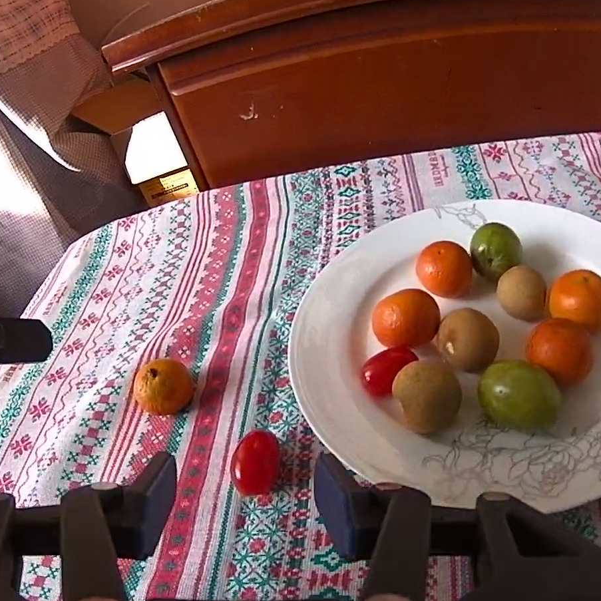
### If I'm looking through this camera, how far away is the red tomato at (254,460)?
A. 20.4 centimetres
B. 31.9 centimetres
A. 20.4 centimetres

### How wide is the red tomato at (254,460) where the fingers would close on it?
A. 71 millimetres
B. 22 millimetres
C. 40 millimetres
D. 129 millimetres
B. 22 millimetres

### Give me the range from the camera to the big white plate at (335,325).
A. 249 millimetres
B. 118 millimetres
A. 249 millimetres

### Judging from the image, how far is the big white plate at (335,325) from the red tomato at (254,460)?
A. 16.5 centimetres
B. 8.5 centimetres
B. 8.5 centimetres

